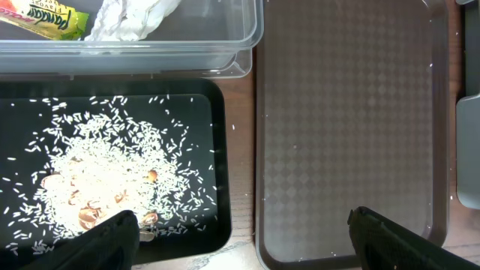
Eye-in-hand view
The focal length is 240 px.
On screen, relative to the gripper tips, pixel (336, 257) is lower.
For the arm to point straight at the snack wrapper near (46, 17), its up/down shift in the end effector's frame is 7.2 cm up.
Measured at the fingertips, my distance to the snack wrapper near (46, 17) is 29.1 cm.
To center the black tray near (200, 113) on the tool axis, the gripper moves 4.9 cm to the left and 3.4 cm down.
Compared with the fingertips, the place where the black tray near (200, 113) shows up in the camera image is higher.
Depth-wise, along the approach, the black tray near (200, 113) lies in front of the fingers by 20.6 cm.
